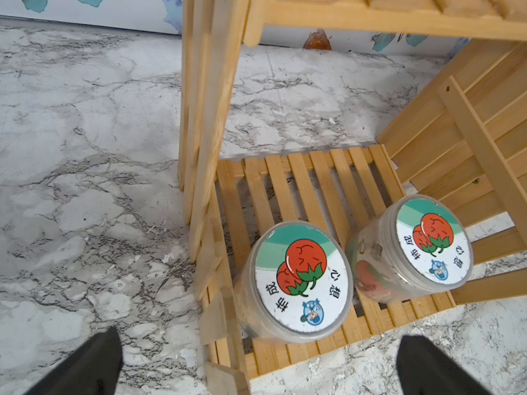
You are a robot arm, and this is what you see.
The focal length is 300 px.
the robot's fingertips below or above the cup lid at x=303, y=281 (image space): below
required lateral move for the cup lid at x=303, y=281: right
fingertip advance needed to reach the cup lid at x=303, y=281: 4.1 inches
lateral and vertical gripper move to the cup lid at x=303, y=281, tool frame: right 1.3 inches, then down 3.0 inches
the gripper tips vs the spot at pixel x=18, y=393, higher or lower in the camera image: higher
